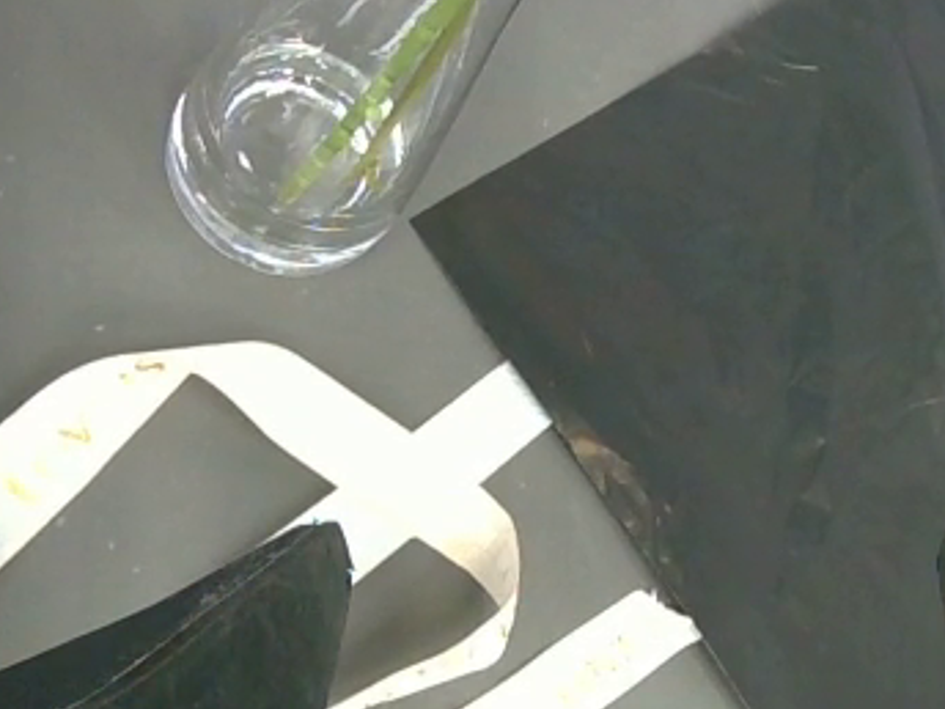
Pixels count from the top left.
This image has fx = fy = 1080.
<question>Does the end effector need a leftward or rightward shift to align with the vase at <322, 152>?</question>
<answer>Left.</answer>
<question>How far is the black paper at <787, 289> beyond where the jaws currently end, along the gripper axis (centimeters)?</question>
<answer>22.6 cm.</answer>
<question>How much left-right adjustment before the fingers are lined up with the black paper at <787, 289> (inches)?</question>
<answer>Right 2.3 in.</answer>
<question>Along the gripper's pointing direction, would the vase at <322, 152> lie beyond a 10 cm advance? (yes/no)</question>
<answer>Yes.</answer>
